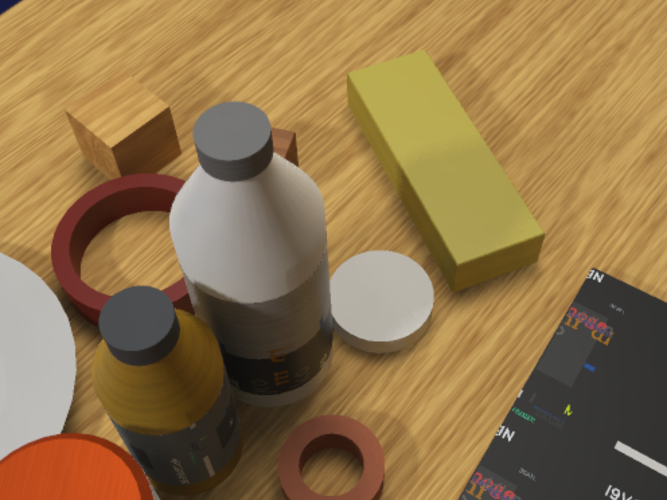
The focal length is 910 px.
The distance from the camera to the block @ (443, 171) is 53.0cm.
Of the bottle @ (256, 257) and the point at (385, 250), the one nearer the lens is the bottle @ (256, 257).
The camera is separated from the point at (582, 39) by 63.0cm.
The point at (379, 304) lies at roughly 50.0cm from the camera.
Looking at the point at (620, 367) and the point at (518, 183), the camera sits closer to the point at (620, 367).
From the lens, the point at (226, 315) is about 40.5cm away.
In this image, the depth of the point at (636, 456) is roughly 44.9cm.
